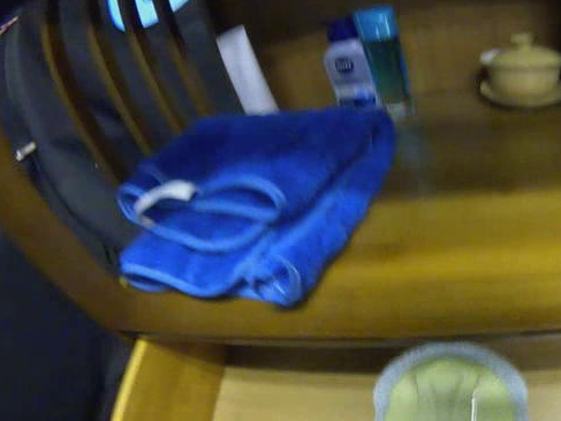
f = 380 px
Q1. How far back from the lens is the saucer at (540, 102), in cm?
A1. Maybe 27.5 cm.

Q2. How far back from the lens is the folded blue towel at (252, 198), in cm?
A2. Maybe 23.2 cm.

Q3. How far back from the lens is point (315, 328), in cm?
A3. Maybe 19.1 cm.

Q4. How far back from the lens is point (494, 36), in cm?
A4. Maybe 33.0 cm.

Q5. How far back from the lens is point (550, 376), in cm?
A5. Maybe 19.0 cm.

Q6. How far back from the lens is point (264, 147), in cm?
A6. Maybe 26.0 cm.

